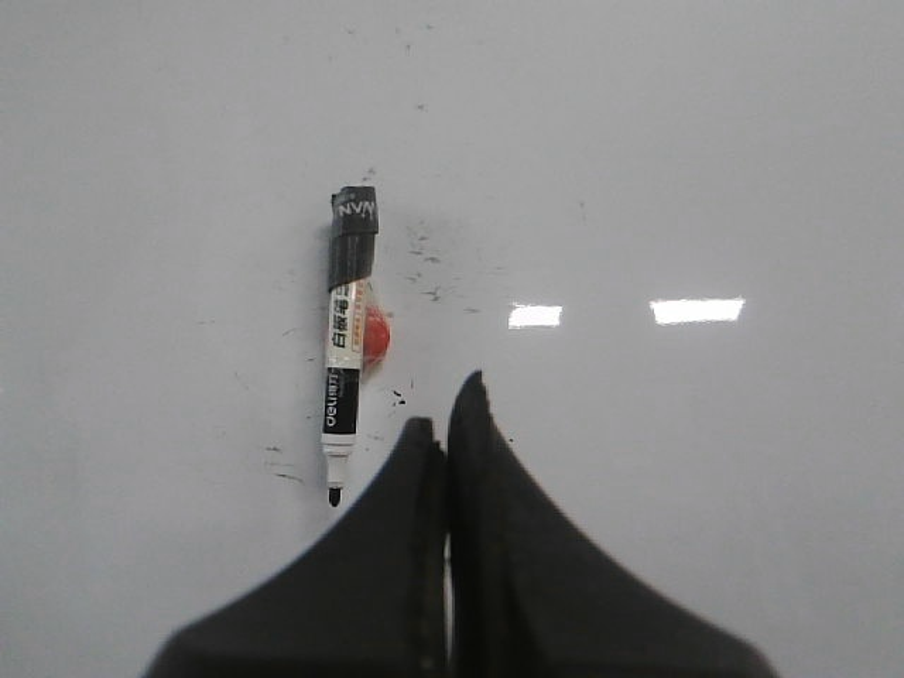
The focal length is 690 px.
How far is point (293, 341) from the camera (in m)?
0.325
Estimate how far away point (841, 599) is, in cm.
29.9
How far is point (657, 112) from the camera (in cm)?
32.9
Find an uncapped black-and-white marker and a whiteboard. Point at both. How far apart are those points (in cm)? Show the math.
Uncapped black-and-white marker: pixel (345, 367), depth ≈ 29.8 cm
Whiteboard: pixel (706, 140), depth ≈ 32.6 cm
Difference in the image plane ≈ 19.5 cm
Depth difference = 32.6 - 29.8 = 2.8 cm
Total distance = √(difference in the image plane² + depth difference²) = √(19.5² + 2.8²) = 19.7 cm
